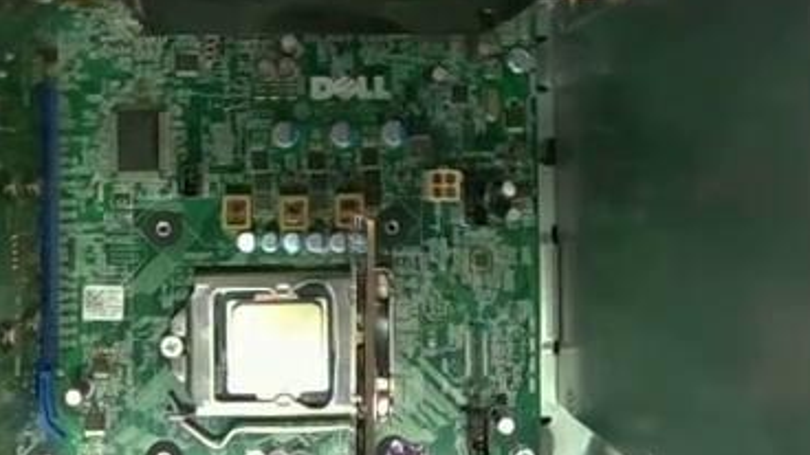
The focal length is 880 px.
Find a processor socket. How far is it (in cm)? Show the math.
Location: (267, 335)
Endpoints: (261, 271), (264, 416)
Size in the image = √((264 - 261)² + (416 - 271)²) = 145 px
True size ≈ 4.7 cm
Distance from the camera = focal length · true size / size in the image = 880 · 4.7 / 145 = 28.5 cm
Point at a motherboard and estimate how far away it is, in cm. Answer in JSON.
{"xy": [86, 236], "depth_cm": 28.6}
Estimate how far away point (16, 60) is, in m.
0.249
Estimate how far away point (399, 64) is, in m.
0.293
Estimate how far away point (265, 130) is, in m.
0.290
